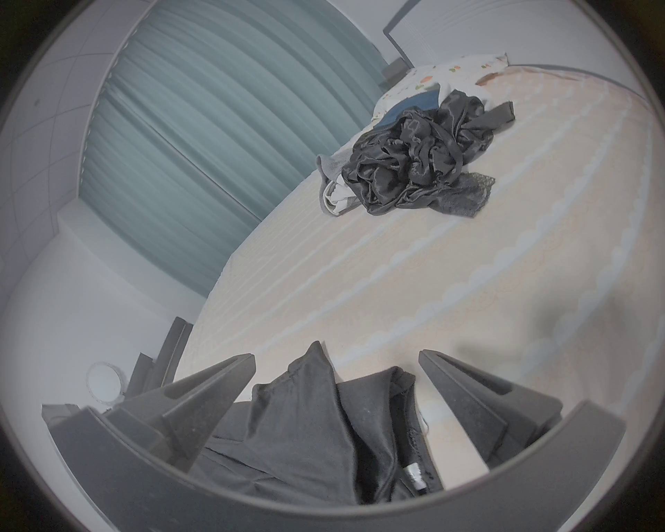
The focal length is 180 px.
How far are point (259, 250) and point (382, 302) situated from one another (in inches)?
26.87

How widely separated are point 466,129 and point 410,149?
0.11m

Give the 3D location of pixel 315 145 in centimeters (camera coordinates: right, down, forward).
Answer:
(-13.8, -98.5, 128.9)

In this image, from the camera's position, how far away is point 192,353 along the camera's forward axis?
64.6 cm

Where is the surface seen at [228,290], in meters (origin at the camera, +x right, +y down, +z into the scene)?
(-0.482, 0.111, 0.754)

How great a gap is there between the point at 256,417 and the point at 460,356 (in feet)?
0.84

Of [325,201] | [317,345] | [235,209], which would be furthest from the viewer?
[235,209]

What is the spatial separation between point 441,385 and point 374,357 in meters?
0.10

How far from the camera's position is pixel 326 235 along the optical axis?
37.6 centimetres

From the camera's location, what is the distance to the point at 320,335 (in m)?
0.22

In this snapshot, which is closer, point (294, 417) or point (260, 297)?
point (294, 417)

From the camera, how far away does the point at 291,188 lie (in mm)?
1493

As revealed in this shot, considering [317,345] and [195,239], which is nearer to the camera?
[317,345]

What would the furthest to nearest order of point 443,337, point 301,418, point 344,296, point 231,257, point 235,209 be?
point 235,209 > point 231,257 > point 344,296 > point 301,418 > point 443,337

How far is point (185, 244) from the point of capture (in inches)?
67.69

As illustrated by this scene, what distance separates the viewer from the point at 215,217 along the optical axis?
5.191 ft

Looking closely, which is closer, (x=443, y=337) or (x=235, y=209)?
(x=443, y=337)

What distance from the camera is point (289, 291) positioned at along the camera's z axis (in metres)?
0.34

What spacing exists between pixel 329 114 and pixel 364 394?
1654 mm

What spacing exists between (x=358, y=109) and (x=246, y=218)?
55.12 inches

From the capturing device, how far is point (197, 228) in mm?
1629

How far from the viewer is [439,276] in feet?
0.52

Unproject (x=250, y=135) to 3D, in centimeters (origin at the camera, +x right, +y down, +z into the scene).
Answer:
(-66.9, -106.9, 118.7)
